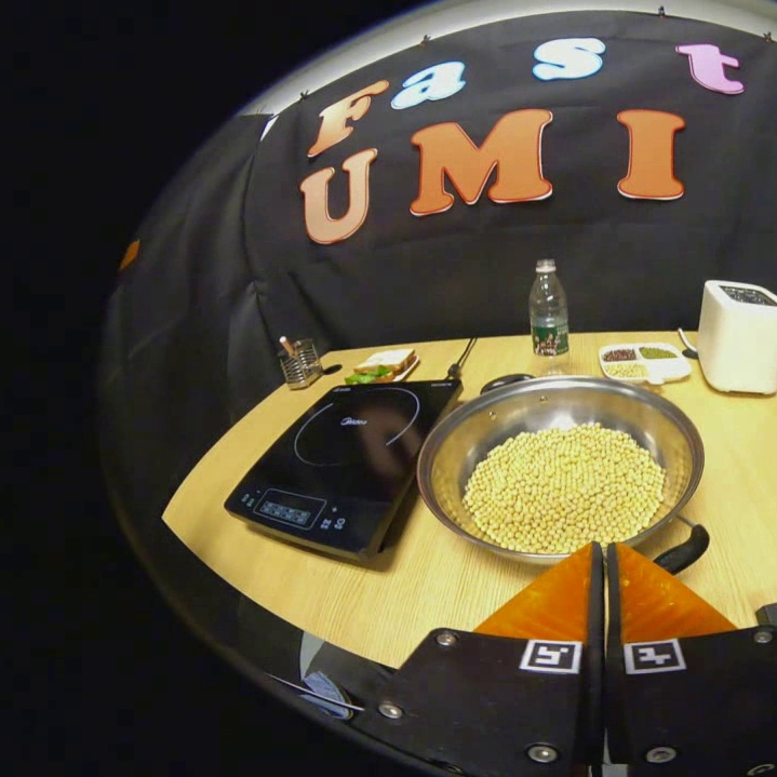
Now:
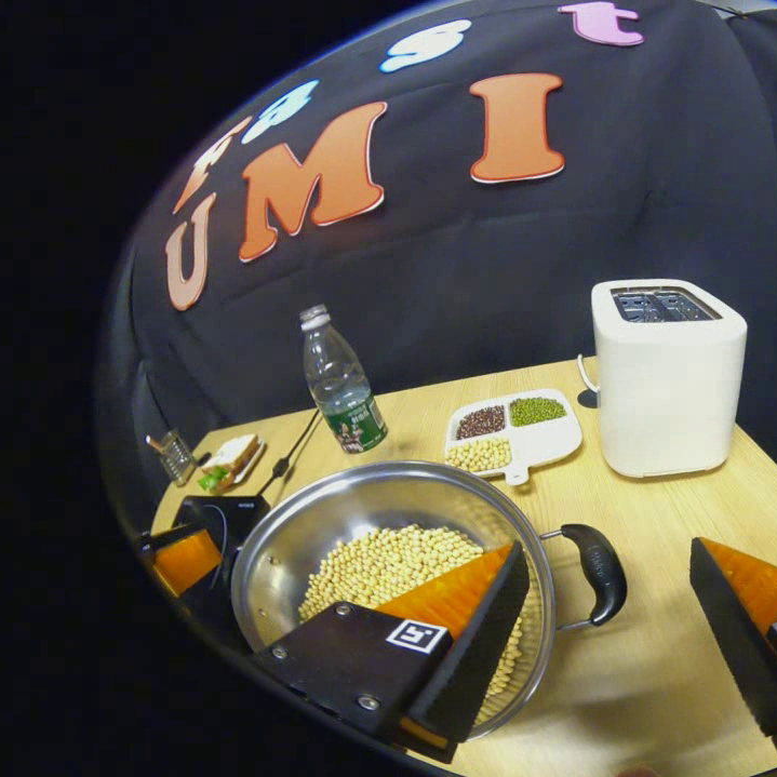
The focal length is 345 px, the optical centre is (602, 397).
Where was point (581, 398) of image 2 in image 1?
[684, 352]
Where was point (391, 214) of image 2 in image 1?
[555, 205]
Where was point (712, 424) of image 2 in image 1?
[771, 367]
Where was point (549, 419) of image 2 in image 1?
[667, 358]
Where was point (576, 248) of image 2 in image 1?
[685, 254]
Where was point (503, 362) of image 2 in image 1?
[620, 328]
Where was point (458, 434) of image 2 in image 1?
[606, 359]
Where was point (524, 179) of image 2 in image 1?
[655, 199]
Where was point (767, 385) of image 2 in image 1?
out of view
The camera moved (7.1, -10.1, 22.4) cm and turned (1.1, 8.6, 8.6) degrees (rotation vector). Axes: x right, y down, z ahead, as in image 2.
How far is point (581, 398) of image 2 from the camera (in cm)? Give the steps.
Same point in image 1: (684, 352)
Lens distortion: too large to triangulate
Depth ≈ 43.6 cm
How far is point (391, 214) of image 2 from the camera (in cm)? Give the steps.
Same point in image 1: (555, 205)
Lens distortion: too large to triangulate
Depth ≈ 40.7 cm
